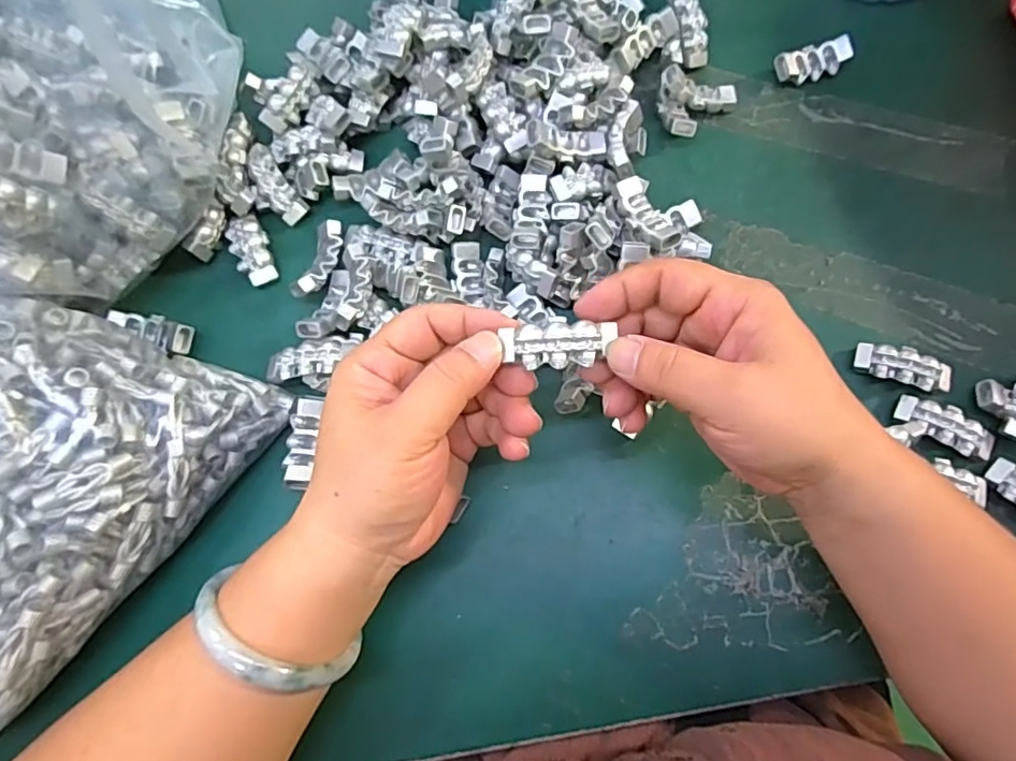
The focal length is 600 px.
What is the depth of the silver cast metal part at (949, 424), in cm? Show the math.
Edge pixels: (897, 401), (992, 450)
Actual size ≈ 5.4 cm
Apparent size = sqrt((992 - 897)^2 + (450 - 401)^2) = 107 px
Depth = focal length * actual size / apparent size = 600 * 5.4 / 107 = 30.3 cm
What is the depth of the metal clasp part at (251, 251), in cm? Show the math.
Edge pixels: (240, 217), (260, 287)
Actual size ≈ 4.2 cm
Apparent size = sqrt((260 - 240)^2 + (287 - 217)^2) = 73 px
Depth = focal length * actual size / apparent size = 600 * 4.2 / 73 = 34.5 cm
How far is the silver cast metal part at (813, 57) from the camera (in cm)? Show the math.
Edge pixels: (775, 74), (854, 51)
Actual size ≈ 5.2 cm
Apparent size = sqrt((854 - 775)^2 + (74 - 51)^2) = 82 px
Depth = focal length * actual size / apparent size = 600 * 5.2 / 82 = 38.0 cm
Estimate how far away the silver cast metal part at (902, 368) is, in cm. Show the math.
Edge pixels: (854, 351), (951, 380)
Actual size ≈ 5.4 cm
Apparent size = sqrt((951 - 854)^2 + (380 - 351)^2) = 101 px
Depth = focal length * actual size / apparent size = 600 * 5.4 / 101 = 32.1 cm
